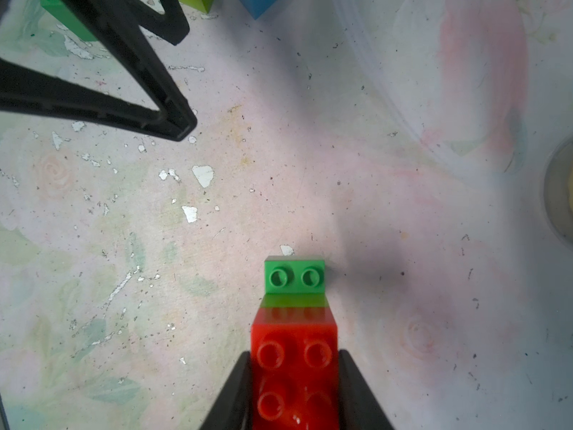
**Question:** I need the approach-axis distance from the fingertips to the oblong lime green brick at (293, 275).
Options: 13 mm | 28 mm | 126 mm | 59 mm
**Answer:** 28 mm

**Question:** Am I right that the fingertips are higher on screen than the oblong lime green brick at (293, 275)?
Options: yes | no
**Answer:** no

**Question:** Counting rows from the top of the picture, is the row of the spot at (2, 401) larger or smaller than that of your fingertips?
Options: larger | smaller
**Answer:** larger

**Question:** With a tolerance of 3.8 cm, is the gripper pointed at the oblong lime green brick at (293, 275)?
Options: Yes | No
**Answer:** Yes

